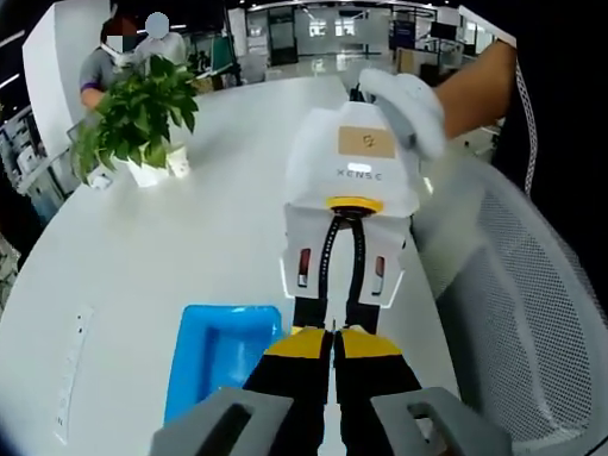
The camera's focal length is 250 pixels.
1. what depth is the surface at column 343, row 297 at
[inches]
12.6 in
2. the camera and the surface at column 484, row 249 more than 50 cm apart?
no
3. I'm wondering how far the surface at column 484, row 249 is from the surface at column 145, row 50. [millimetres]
2238 mm
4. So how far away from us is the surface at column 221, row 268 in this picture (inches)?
14.9 in
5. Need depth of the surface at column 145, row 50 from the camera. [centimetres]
126.2 cm
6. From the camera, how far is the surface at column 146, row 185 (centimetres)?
61.1 cm
